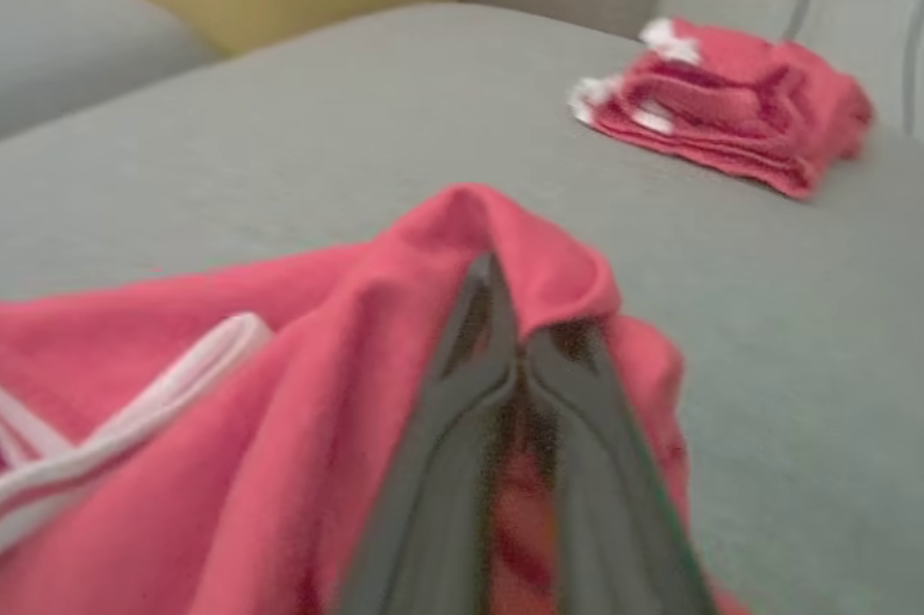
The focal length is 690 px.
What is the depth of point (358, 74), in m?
0.435
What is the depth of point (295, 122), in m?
0.375
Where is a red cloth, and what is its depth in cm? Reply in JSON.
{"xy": [728, 100], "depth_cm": 38.6}
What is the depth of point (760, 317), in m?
0.285
